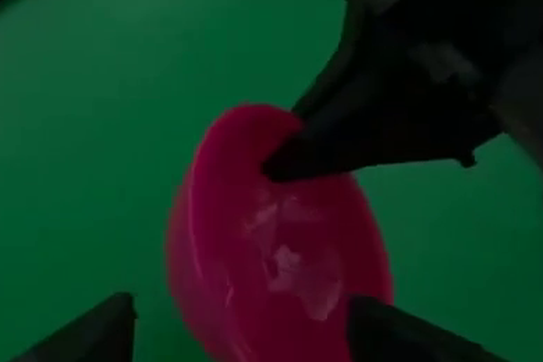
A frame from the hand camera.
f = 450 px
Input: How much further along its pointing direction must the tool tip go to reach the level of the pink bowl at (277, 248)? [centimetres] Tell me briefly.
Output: The gripper's remaining advance to be level with the pink bowl at (277, 248) is 9.4 cm.
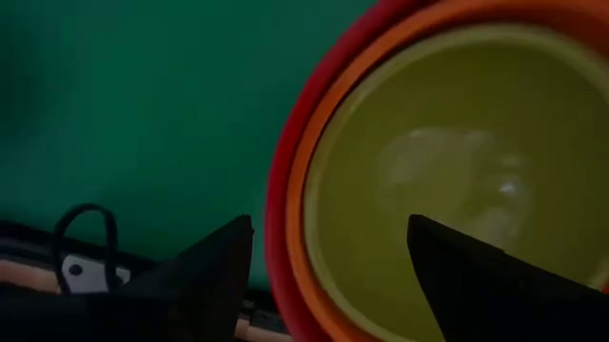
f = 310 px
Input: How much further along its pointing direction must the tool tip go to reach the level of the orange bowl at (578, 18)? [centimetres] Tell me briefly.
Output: The gripper's remaining advance to be level with the orange bowl at (578, 18) is 7.3 cm.
